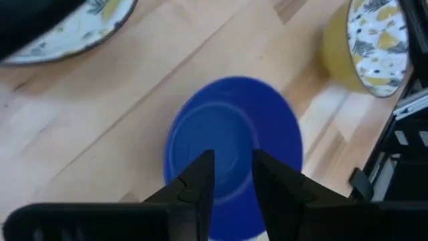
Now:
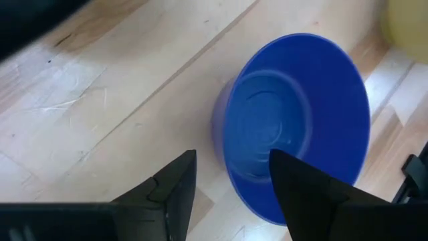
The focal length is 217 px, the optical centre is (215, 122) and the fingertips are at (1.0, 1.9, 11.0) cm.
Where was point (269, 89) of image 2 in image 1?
[219, 118]
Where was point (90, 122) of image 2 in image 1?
[48, 156]
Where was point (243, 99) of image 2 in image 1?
[195, 127]
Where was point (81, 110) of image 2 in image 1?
[38, 147]
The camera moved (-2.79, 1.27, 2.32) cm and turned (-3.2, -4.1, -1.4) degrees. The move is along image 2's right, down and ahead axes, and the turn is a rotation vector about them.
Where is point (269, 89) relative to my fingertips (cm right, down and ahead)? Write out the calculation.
In image 1: (219, 118)
Lens distortion: small
With the camera's turn undone = (219, 118) rotated by (3.2, 4.1, 1.4) degrees = (235, 106)
Disparity in x = 235 - 269 = -34 px
Pixels from centre = 235 - 215 = 20 px
Depth = (focal length * move right - pixels from centre * move ahead) / disparity = (217 * (-2.79) - 20 * 2.32) / (-34) = (-605.43 - 46.4) / (-34) = -651.83 / (-34) = 19.2 cm
Right of the camera = (x - centre x) * depth / focal length = (269 - 215) * 19.2 / 217 = 4.8 cm
Down from the camera = (y - centre y) * depth / focal length = (89 - 122) * 19.2 / 217 = -2.9 cm
Offset = (right, down, depth) - fingertips = (4.8, -2.9, 19.2) - (1.0, 1.9, 11.0) = (3.8, -4.8, 8.2) cm
Is that point where the fingertips would close? no
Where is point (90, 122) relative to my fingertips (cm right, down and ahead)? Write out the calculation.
In image 1: (48, 156)
Lens distortion: small, but there's too little parallax to triangulate reliably
Depth ≈ 13.2 cm
Right of the camera = (x - centre x) * depth / focal length = (90 - 215) * 13.2 / 217 = -7.6 cm
Down from the camera = (y - centre y) * depth / focal length = (122 - 122) * 13.2 / 217 = 0.0 cm
Offset = (right, down, depth) - fingertips = (-7.6, 0.0, 13.2) - (1.0, 1.9, 11.0) = (-8.6, -1.9, 2.2) cm
Is that point where the fingertips would close? no
